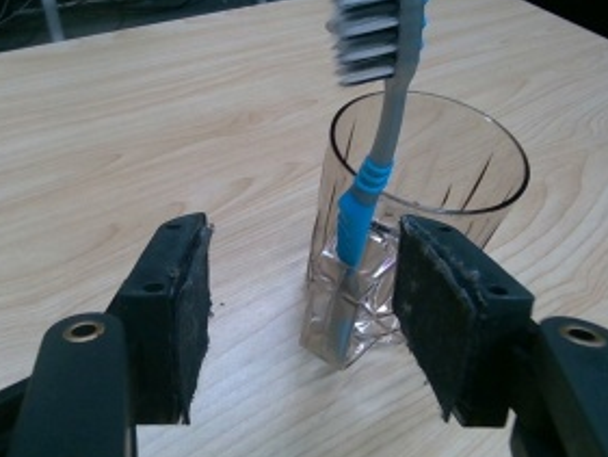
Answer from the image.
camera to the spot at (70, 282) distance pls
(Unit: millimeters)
237
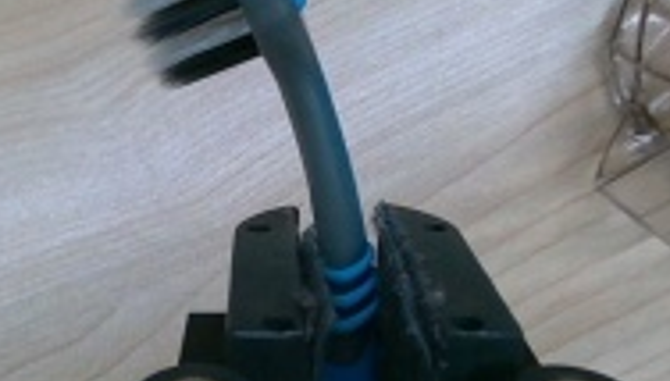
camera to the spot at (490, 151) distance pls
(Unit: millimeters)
198
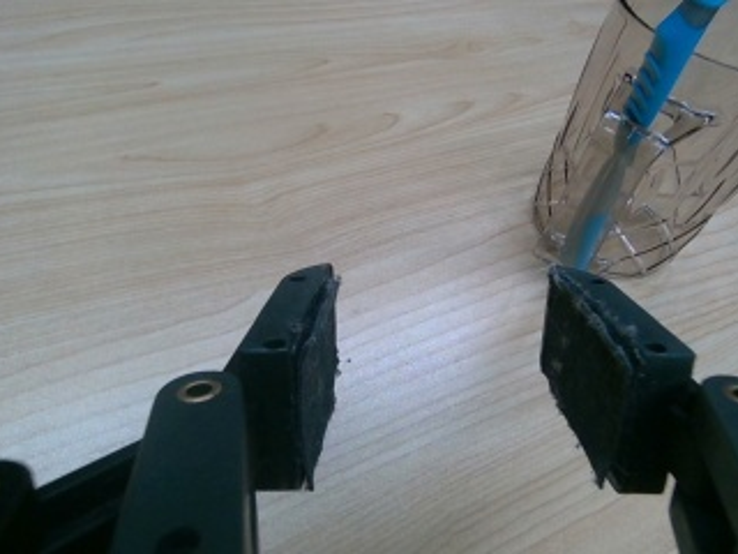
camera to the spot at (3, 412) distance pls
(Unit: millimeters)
161
